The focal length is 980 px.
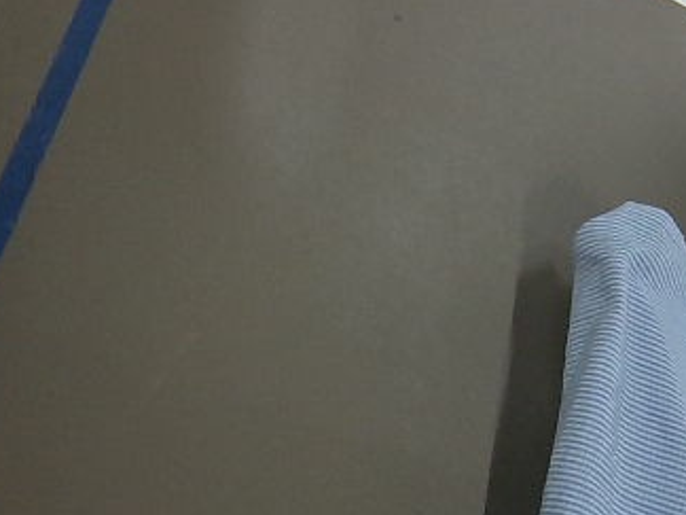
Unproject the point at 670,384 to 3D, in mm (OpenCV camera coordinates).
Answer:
(138, 54, 406)

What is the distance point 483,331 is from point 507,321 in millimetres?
15

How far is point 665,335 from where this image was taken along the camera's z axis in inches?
16.44

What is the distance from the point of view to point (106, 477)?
314mm

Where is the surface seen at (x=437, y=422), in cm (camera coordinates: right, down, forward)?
(3.6, 6.4, 37.7)

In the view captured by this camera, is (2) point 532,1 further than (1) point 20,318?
Yes

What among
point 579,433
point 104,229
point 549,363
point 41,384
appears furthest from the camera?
point 549,363

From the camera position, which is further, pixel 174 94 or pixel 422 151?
pixel 422 151

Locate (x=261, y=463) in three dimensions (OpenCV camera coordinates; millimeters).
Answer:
(-28, 70, 338)

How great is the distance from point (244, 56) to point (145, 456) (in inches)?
6.59

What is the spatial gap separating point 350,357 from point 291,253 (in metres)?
0.045

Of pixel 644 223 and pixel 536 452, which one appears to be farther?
pixel 644 223

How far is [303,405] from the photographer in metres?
0.354

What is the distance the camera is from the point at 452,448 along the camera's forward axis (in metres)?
0.375

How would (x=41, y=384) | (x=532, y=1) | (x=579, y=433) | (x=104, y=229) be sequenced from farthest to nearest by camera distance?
1. (x=532, y=1)
2. (x=579, y=433)
3. (x=104, y=229)
4. (x=41, y=384)

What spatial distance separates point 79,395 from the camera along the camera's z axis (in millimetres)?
320

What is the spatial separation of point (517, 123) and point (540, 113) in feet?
0.059

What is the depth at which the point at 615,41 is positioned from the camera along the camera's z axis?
51.7 centimetres

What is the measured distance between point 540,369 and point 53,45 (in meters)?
0.229

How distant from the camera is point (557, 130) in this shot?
47.1 cm

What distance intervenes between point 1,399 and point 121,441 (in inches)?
1.53

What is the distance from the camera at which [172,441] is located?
32.7 cm

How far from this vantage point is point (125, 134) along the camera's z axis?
14.31 inches
